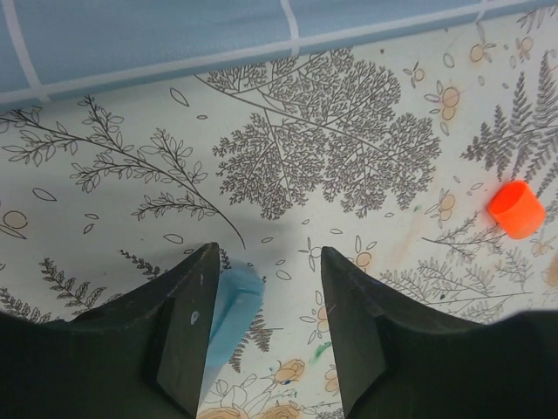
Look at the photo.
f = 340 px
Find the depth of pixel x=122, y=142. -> 130 millimetres
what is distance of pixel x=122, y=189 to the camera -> 136 millimetres
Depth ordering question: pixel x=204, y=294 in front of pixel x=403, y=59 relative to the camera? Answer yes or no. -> yes
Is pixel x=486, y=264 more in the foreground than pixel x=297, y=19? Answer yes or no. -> no
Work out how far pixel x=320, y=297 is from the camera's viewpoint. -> 191 millimetres
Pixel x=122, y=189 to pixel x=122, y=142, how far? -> 19 millimetres
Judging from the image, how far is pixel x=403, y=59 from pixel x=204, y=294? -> 136 millimetres
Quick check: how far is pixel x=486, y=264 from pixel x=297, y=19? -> 207 millimetres
